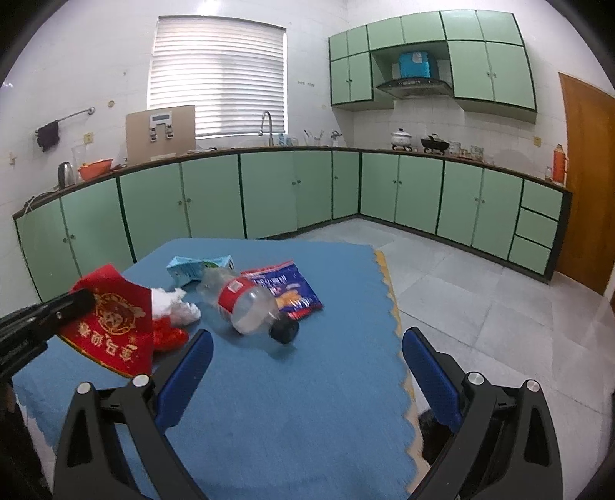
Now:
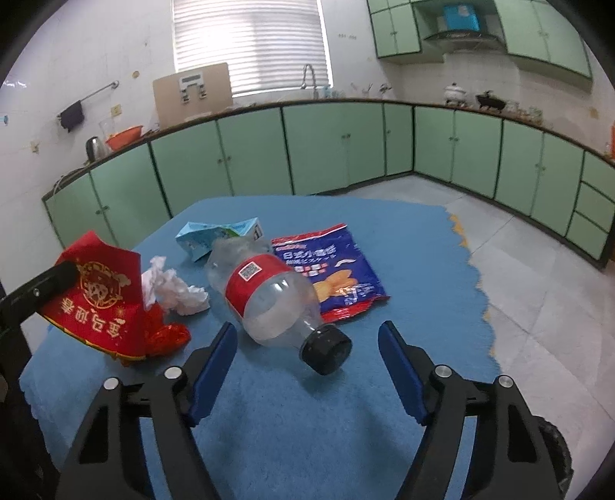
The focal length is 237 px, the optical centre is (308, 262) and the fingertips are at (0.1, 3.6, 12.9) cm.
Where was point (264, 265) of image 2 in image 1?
[244, 283]
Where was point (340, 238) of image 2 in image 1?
[289, 270]
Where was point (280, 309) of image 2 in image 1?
[254, 312]
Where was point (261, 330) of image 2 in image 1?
[243, 325]
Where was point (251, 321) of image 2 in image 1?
[237, 319]
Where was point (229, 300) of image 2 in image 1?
[221, 306]
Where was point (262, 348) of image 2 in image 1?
[242, 338]
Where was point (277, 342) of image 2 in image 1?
[253, 332]
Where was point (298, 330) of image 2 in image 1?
[266, 321]
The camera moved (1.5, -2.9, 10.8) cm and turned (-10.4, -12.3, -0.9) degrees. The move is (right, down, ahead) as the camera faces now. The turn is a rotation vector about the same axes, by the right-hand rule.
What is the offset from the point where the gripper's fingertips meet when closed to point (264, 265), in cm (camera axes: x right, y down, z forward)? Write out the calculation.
In image 1: (244, 283)
Lens distortion: too large to triangulate
Depth by eye ≈ 16.7 cm
Right of the camera = (x − centre x) × depth ÷ focal length = (264 − 308) × 16.7 ÷ 237 = -3.1 cm
Down from the camera = (y − centre y) × depth ÷ focal length = (265 − 262) × 16.7 ÷ 237 = 0.2 cm
Offset = (right, down, depth) − fingertips = (-3.1, 0.2, 16.7) − (0.1, 3.6, 12.9) = (-3.2, -3.4, 3.8) cm
Is that point where the fingertips would close? no
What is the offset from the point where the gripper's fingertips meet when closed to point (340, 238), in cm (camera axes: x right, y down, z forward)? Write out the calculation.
In image 1: (289, 270)
Lens distortion: small
Without the rotation = (289, 270) rotated by (10.4, 12.3, 0.9) degrees = (341, 227)
Parallax in y = 227 − 238 = -11 px
Pixels from centre = 227 − 262 = -35 px
Depth = (focal length × move down − pixels from centre × move ahead) ÷ parallax = (237 × (-2.9) − (-35) × 10.8) ÷ (-11) = (-687.3 − (-378)) ÷ (-11) = -309.3 ÷ (-11) = 28.1 cm
Right of the camera = (x − centre x) × depth ÷ focal length = (340 − 308) × 28.1 ÷ 237 = 3.8 cm
Down from the camera = (y − centre y) × depth ÷ focal length = (238 − 262) × 28.1 ÷ 237 = -2.8 cm
Offset = (right, down, depth) − fingertips = (3.8, -2.8, 28.1) − (0.1, 3.6, 12.9) = (3.7, -6.4, 15.2) cm
Is that point where the fingertips would close? no
